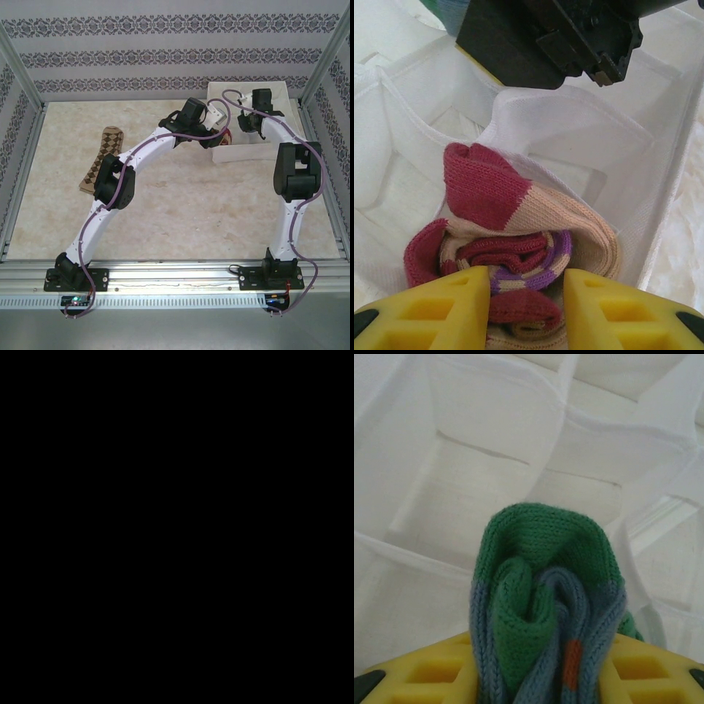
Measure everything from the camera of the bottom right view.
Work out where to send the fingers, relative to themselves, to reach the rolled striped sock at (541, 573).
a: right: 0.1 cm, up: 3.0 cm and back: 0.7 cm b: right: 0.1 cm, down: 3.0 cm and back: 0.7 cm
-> a: right: 0.1 cm, up: 3.0 cm and back: 0.7 cm
